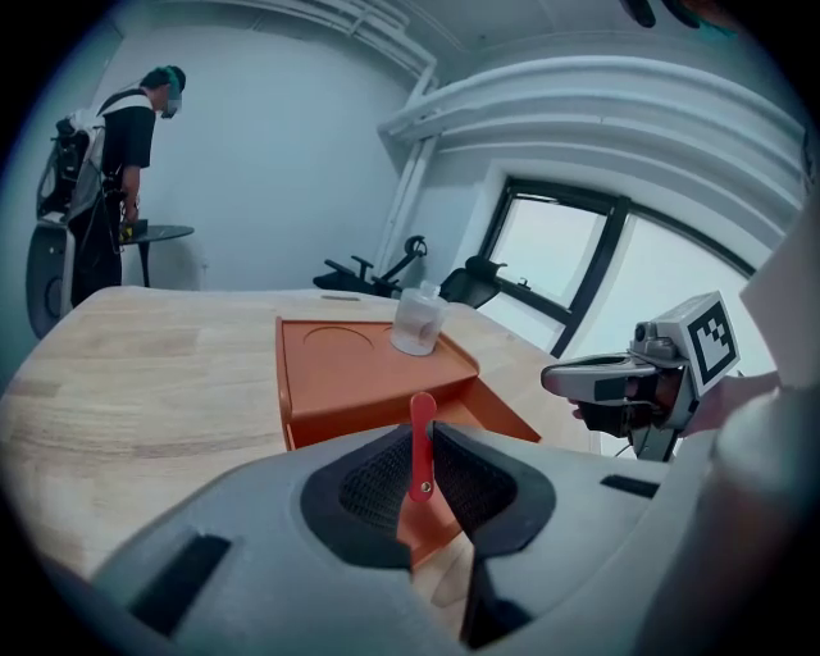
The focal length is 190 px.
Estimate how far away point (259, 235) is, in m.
1.363
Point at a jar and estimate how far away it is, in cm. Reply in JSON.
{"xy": [418, 319], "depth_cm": 23.3}
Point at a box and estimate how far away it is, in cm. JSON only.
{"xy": [373, 372], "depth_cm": 19.8}
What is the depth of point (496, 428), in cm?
23.9
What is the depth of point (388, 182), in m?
1.771
